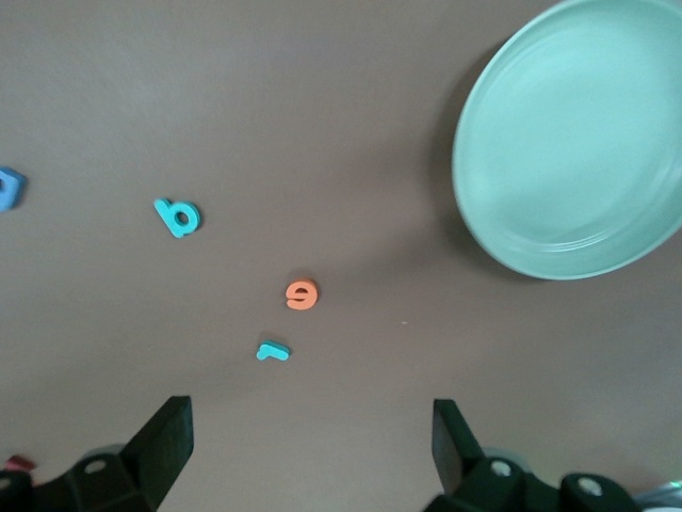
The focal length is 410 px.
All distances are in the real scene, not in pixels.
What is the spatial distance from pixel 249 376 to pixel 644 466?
0.423m

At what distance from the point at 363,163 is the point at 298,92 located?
0.227ft

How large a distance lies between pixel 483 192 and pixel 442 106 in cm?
7.2

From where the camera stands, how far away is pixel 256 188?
12.35 inches

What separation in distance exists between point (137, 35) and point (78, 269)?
7.23 inches

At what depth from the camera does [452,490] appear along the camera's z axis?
0.391ft

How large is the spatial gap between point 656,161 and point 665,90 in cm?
5.2

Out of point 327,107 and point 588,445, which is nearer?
point 327,107

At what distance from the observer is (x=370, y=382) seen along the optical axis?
14.95 inches

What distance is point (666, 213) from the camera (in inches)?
12.62

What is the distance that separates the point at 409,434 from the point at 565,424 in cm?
15.7

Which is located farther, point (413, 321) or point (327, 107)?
point (413, 321)

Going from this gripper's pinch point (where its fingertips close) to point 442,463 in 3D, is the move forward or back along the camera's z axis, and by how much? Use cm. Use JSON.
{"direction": "back", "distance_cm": 3.1}

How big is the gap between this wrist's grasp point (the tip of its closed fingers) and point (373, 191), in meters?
0.194

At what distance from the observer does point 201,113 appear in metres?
0.294

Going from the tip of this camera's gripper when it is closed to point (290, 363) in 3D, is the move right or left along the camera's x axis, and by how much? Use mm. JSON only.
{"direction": "left", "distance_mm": 37}

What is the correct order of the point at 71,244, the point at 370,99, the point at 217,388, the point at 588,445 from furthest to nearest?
the point at 588,445 → the point at 217,388 → the point at 71,244 → the point at 370,99

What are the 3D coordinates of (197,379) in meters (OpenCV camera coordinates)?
(-0.131, 0.109, 0.370)

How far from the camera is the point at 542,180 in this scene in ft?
1.048

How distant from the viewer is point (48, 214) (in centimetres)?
31.3

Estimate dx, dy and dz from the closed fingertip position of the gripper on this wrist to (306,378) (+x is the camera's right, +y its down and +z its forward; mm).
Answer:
(-23, 50, 211)

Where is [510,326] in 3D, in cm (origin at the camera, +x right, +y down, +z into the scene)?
(14.9, 6.2, 36.6)

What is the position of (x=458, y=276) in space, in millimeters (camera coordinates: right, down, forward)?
(97, 16, 347)

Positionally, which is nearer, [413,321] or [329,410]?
[413,321]

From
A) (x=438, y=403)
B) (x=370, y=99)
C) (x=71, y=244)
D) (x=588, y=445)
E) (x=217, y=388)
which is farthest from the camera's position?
(x=588, y=445)

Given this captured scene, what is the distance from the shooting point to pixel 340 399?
385 mm

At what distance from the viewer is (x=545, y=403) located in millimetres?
398
